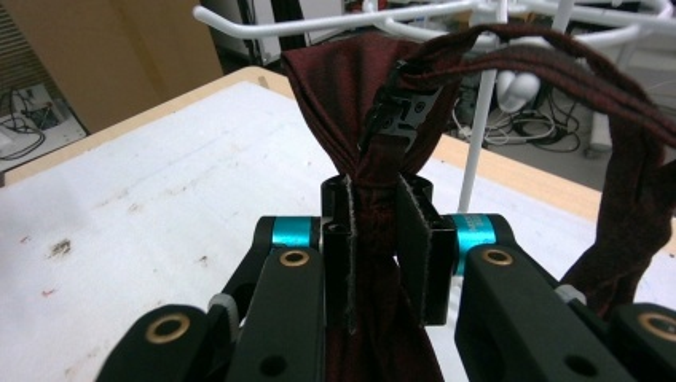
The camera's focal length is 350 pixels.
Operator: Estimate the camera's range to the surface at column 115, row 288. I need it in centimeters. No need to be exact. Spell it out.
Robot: Thirty centimetres
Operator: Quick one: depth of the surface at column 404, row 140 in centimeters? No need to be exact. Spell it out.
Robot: Ten centimetres
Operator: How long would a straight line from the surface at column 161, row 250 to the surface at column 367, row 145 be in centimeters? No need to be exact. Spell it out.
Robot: Twenty-nine centimetres
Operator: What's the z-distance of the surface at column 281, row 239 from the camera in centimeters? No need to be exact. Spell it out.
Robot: Eight centimetres
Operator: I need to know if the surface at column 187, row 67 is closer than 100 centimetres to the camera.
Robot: No
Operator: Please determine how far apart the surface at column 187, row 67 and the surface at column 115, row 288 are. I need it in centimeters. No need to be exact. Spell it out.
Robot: One hundred seventy-eight centimetres
